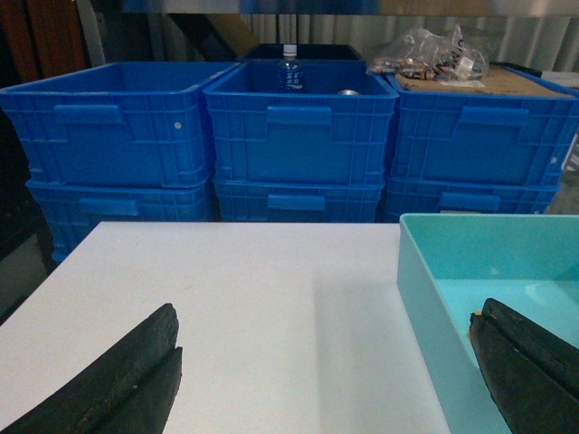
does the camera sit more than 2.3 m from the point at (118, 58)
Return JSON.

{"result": false}

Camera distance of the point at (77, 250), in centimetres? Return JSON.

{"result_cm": 56.1}

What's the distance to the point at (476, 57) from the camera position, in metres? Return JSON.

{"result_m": 0.807}

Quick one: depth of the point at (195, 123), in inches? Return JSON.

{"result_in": 23.5}

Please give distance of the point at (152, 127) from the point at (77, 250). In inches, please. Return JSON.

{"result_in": 8.7}

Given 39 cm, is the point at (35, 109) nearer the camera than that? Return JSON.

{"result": false}

